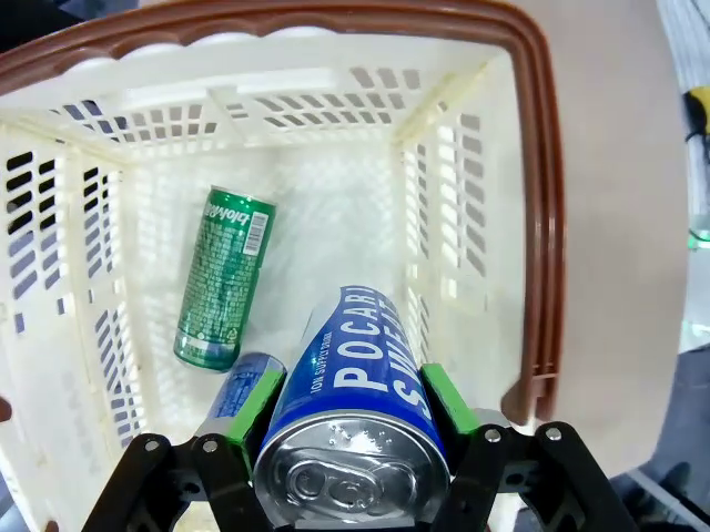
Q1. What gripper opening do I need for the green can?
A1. 4.8 centimetres.

